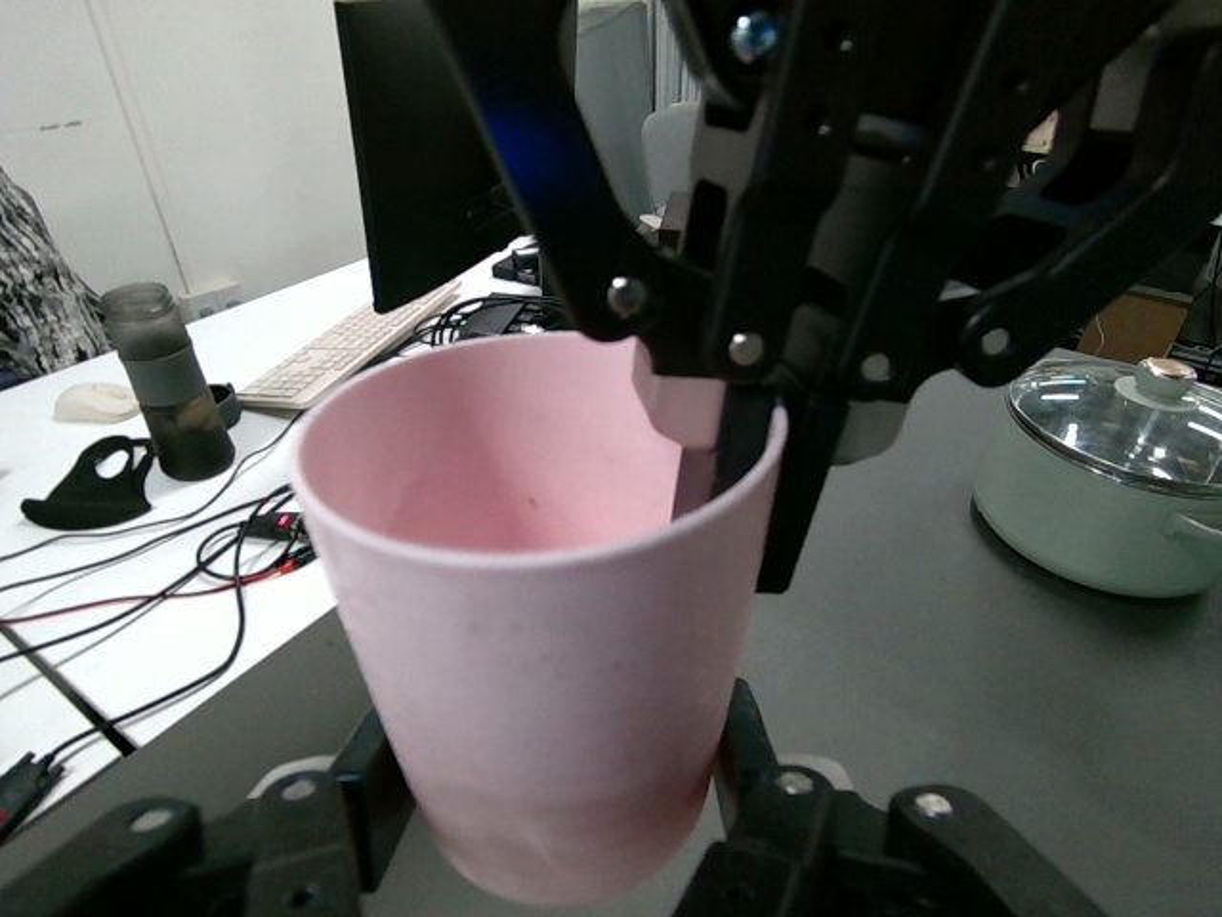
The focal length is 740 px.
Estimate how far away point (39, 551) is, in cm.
74.6
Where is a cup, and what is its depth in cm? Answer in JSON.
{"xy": [545, 629], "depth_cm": 8.2}
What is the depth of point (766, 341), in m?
0.105
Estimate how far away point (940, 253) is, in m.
0.106
